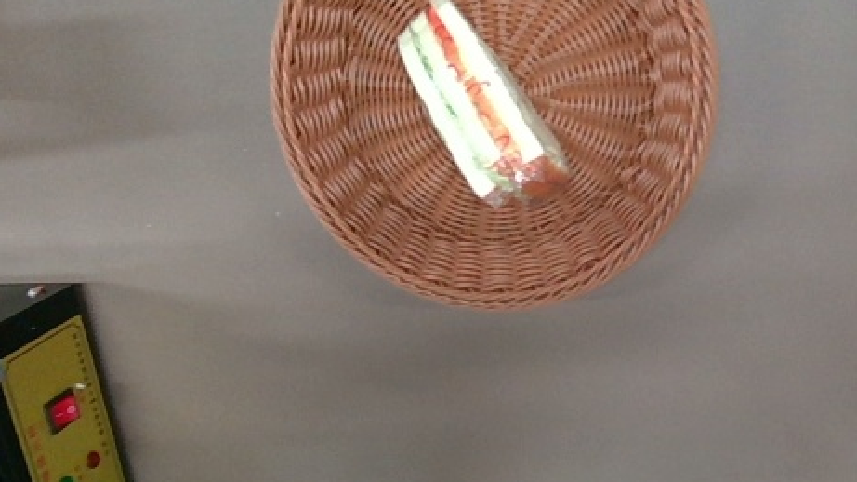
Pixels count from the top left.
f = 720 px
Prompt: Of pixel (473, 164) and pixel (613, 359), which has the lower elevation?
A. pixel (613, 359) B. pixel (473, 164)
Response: A. pixel (613, 359)

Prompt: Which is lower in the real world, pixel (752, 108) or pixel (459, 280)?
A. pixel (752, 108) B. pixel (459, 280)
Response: A. pixel (752, 108)

